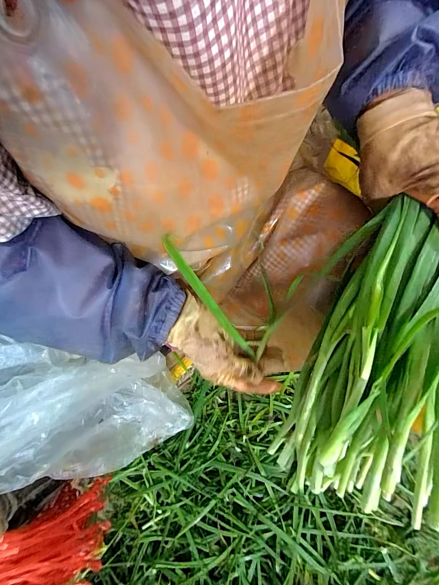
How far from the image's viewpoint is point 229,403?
23.50 inches

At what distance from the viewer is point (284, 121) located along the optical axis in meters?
0.137

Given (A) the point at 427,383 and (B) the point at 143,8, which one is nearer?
(B) the point at 143,8

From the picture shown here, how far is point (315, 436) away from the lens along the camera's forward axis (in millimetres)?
223

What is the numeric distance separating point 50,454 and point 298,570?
19.88 inches

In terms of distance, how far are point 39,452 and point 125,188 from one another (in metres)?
0.352

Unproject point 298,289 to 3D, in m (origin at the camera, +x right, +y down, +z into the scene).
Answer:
(0.093, -0.003, 0.317)

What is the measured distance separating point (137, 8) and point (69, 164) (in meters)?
0.087

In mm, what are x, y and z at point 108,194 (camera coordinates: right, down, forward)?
(-79, -69, 182)

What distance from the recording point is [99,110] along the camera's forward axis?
0.461ft

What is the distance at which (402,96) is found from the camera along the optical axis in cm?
23.4

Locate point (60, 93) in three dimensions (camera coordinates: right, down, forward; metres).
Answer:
(-0.082, -0.101, 0.132)

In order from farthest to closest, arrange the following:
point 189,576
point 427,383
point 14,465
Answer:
point 189,576
point 14,465
point 427,383

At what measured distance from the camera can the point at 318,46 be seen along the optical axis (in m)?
0.142

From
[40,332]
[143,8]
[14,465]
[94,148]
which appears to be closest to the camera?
[143,8]

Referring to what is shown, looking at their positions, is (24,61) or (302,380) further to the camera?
(302,380)

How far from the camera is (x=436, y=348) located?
7.80 inches

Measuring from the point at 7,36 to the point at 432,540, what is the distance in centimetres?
93.0

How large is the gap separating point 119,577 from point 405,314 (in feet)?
2.159

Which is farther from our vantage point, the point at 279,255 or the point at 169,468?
the point at 169,468

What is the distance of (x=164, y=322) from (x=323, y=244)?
19.5 centimetres

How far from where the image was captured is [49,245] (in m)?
0.230

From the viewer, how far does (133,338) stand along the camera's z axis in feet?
0.822
